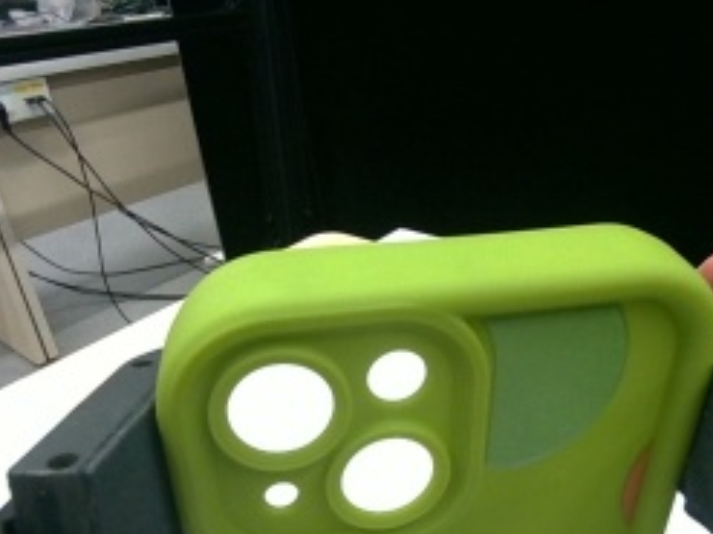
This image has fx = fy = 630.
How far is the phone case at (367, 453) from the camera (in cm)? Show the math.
Physical size: about 7.3 cm
Opposite edges: (168, 453), (685, 453)
Apparent size = 685 - 168 = 517 px
Depth = focal length * physical size / apparent size = 630 * 7.3 / 517 = 8.9 cm
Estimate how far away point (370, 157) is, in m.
1.310
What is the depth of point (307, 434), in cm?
8.1
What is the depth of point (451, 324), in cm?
7.7
